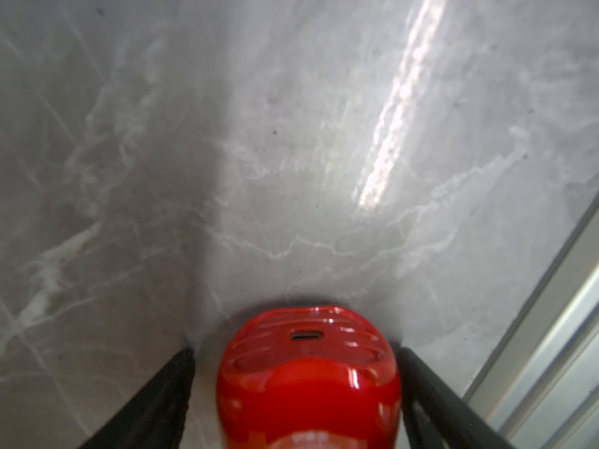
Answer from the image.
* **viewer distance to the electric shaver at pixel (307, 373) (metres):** 0.06
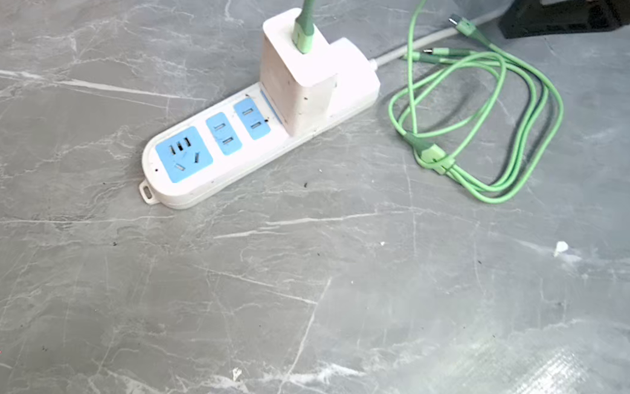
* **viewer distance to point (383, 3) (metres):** 0.39
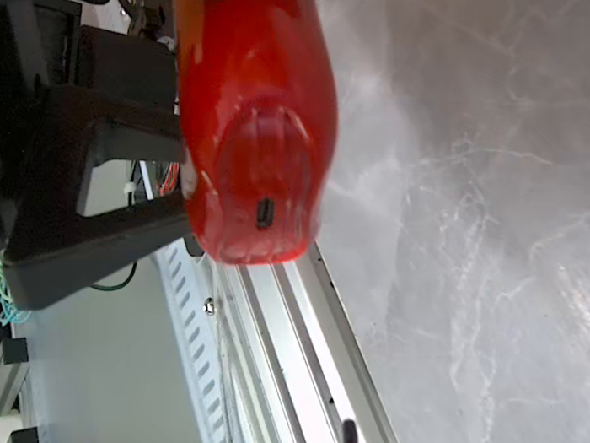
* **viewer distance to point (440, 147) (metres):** 0.21
